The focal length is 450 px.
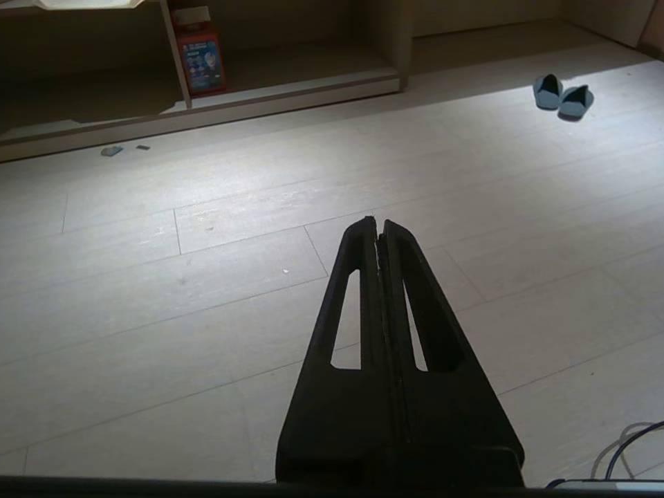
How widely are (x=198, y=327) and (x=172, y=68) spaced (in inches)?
49.75

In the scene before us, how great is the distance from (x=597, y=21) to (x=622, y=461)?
2266 millimetres

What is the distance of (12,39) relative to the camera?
1.65 meters

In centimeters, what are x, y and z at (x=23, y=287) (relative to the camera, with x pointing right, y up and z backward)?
(-71.8, -9.0, -104.1)

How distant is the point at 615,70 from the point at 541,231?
1.25m

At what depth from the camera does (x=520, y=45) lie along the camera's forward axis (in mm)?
2131

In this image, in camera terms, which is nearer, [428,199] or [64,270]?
[64,270]

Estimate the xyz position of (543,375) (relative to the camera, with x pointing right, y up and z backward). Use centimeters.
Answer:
(40.3, -24.2, -84.2)

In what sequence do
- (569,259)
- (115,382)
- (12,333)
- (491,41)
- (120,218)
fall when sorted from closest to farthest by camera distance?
(115,382) < (12,333) < (569,259) < (120,218) < (491,41)

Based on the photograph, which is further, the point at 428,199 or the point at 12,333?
the point at 428,199

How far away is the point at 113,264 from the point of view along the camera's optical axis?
3.580 ft

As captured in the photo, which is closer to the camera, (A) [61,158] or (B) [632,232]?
(B) [632,232]

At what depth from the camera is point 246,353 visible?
0.90 metres

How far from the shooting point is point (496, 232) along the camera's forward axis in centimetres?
115.1

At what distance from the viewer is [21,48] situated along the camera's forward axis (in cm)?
167.6

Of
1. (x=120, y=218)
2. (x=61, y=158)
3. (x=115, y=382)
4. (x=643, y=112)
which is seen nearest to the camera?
(x=115, y=382)

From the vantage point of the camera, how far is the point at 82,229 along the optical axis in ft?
3.91

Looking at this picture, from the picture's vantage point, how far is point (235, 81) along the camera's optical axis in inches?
66.77

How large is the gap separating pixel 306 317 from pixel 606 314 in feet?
2.11

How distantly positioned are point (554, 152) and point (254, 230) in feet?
3.27

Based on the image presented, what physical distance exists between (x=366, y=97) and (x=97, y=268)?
1.16 meters

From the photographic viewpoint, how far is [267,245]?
1130 millimetres

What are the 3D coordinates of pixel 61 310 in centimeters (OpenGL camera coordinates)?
(-59.6, -13.7, -98.6)
